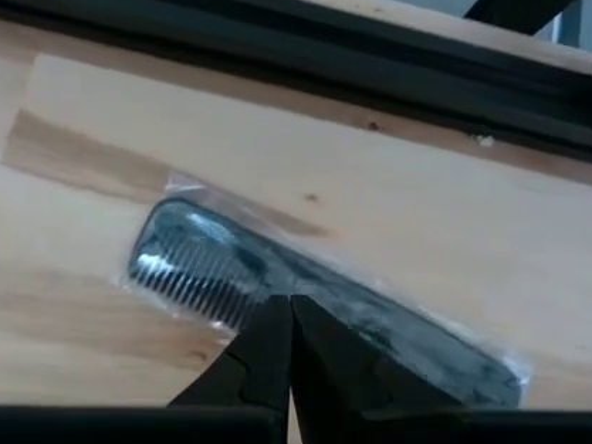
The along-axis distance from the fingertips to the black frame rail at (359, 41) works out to 6 cm.
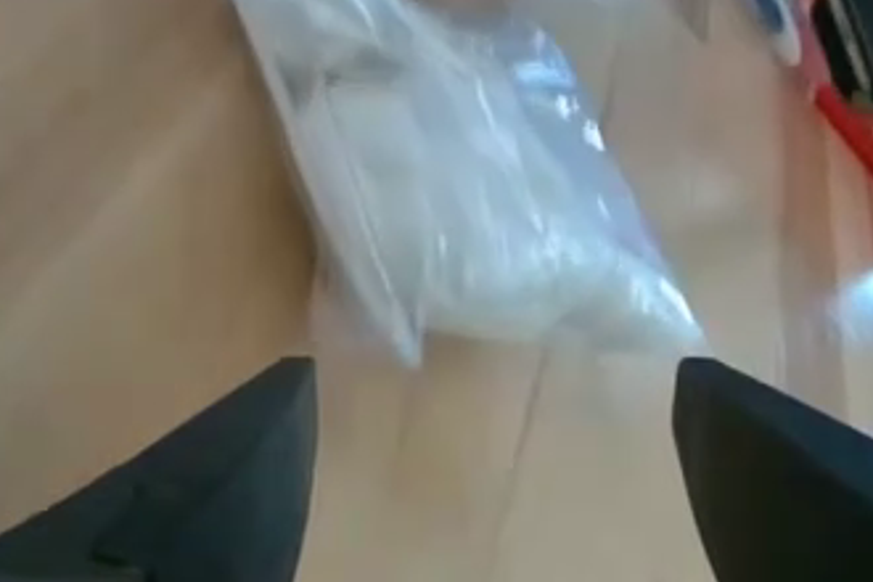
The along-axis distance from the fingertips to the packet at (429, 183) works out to 5 cm.
